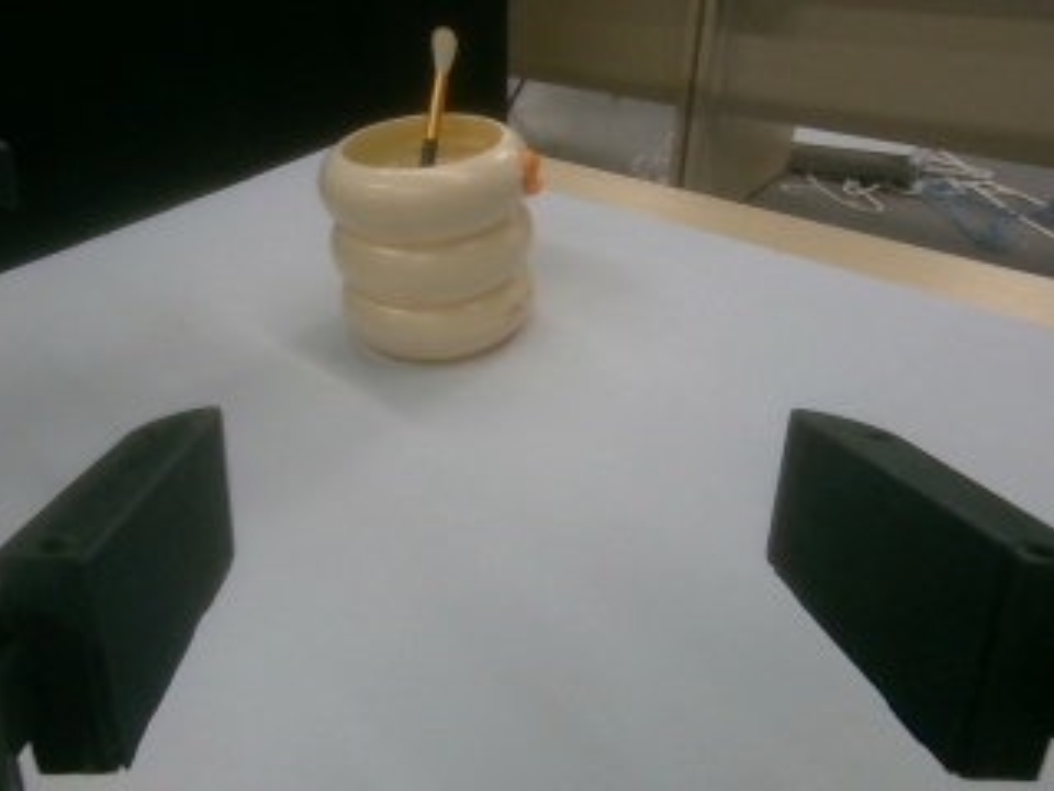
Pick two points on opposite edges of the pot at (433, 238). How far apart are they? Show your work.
Actual span ≈ 9.7 cm
Edges: (331, 237), (531, 237)
Span in the image = 531 - 331 = 200 px
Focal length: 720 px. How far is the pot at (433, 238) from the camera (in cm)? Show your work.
Depth = focal length · actual span / span in the image = 720 · 9.7 / 200 = 34.9 cm
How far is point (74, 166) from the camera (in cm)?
89.1
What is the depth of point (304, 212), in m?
0.531
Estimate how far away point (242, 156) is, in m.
1.039
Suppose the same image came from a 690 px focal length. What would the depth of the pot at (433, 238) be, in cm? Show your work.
Depth = focal length · actual span / span in the image = 690 · 9.7 / 200 = 33.5 cm
